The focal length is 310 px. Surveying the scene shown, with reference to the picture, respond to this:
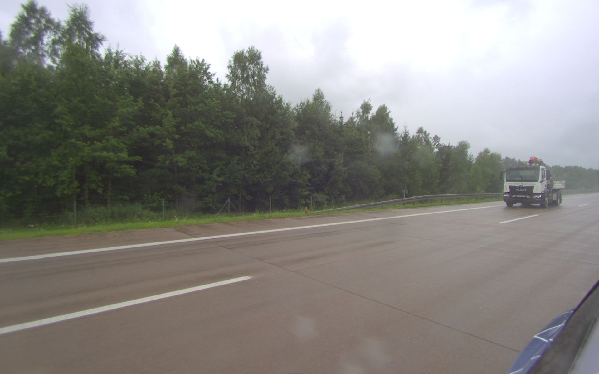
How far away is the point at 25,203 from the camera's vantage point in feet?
64.8

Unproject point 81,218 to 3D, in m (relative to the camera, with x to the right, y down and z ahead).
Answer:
(-12.92, 2.06, 18.71)

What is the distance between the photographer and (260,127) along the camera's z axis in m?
31.1

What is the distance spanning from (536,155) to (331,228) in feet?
70.6

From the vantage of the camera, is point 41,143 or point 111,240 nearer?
point 111,240

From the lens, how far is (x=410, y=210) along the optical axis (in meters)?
17.6

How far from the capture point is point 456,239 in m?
8.39

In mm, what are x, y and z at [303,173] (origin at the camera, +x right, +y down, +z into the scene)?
(818, -1073, 33237)

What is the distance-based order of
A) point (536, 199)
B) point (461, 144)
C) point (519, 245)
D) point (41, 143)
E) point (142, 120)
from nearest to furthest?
1. point (519, 245)
2. point (536, 199)
3. point (41, 143)
4. point (142, 120)
5. point (461, 144)

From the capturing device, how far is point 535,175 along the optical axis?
2228 cm

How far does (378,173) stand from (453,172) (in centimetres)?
3651

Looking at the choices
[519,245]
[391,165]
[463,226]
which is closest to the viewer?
[519,245]

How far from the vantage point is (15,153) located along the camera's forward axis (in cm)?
1975

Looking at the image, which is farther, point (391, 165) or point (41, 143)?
point (391, 165)

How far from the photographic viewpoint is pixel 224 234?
9.01m

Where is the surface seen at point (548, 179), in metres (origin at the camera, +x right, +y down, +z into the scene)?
(17.50, -0.29, 21.45)

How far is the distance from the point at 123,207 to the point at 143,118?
34.8 ft

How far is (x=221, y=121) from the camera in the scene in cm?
2825

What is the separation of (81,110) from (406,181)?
40.8 meters

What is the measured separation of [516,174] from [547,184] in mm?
2167

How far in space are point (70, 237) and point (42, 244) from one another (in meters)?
1.38

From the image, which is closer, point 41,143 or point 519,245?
point 519,245

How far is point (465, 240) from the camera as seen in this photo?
8283mm
